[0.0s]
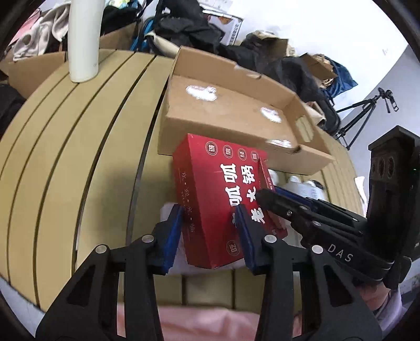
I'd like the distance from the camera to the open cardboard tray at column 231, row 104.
Roughly 30.4 cm

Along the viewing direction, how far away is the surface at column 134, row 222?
Roughly 14.6 cm

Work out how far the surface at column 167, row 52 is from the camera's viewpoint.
Roughly 39.1 cm

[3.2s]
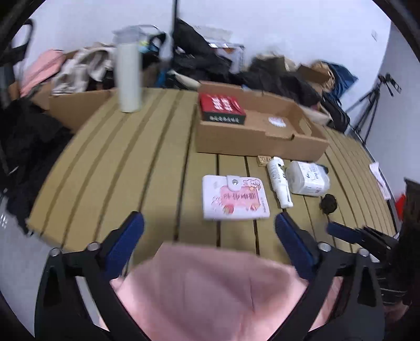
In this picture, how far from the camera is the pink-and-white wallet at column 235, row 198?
Roughly 23.6 cm

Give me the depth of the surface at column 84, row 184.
Roughly 21.9 cm

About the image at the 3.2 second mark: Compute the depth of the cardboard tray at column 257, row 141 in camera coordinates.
Roughly 28.9 cm

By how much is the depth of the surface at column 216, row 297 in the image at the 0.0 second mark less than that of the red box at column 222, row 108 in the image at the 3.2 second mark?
23.7 cm

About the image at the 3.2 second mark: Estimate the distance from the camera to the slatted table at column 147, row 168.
Roughly 26.7 cm

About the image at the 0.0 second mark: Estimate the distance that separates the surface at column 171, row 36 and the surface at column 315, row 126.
Roughly 48.6 cm

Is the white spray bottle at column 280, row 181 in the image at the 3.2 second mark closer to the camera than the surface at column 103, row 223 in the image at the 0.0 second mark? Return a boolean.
False

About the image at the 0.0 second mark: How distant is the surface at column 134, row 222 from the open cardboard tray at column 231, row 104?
Roughly 26.9 cm

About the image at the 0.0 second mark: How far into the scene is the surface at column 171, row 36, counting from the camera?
Roughly 37.7 cm

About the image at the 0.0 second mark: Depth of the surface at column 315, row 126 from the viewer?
Roughly 29.2 cm

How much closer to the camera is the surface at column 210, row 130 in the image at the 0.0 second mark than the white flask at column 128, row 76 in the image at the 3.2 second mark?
13.9 cm

